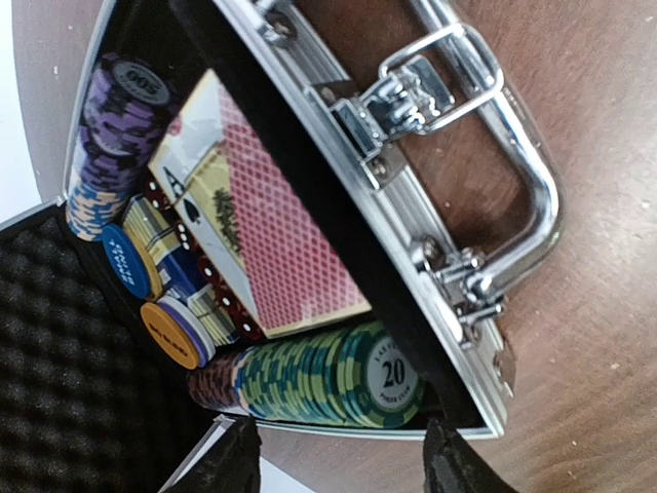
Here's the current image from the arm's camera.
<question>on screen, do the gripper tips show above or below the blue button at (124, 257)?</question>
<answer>below</answer>
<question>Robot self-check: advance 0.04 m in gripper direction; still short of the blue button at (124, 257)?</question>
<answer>yes</answer>
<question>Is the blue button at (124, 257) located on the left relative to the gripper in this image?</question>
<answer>yes</answer>
